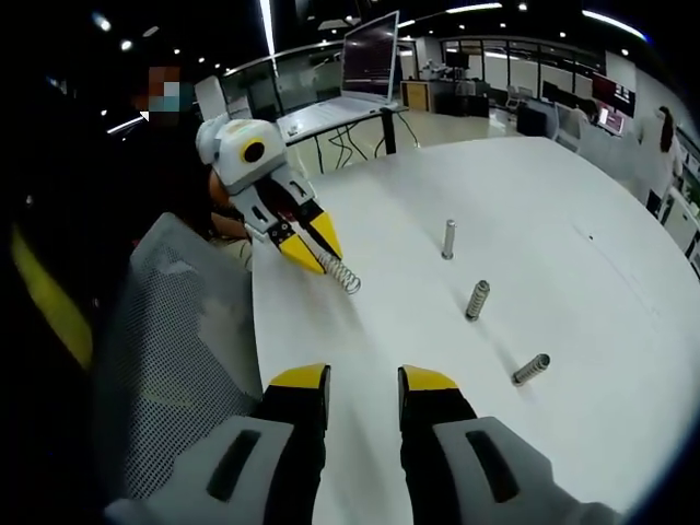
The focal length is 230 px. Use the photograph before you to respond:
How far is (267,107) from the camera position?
4270 millimetres

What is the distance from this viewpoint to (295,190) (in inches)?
8.96

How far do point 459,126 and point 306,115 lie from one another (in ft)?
12.76

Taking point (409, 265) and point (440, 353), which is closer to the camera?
point (440, 353)

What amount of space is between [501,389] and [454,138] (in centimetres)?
350.9

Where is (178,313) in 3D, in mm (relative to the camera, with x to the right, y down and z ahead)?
(-205, 52, 202)

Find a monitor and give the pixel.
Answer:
(370,49)

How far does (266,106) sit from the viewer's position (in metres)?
4.24

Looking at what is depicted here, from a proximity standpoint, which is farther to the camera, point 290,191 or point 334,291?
point 334,291

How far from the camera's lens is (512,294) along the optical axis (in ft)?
0.79

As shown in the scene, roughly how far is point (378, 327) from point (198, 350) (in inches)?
8.19

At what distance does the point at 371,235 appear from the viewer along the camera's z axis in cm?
35.4

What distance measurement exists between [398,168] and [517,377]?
478mm

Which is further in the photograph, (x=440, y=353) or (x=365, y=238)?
(x=365, y=238)

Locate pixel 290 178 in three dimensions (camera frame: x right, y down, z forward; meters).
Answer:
(-0.074, -0.097, 0.231)

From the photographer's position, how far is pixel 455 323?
23.5cm

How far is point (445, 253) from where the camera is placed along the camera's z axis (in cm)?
29.5

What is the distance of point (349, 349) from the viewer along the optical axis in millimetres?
237
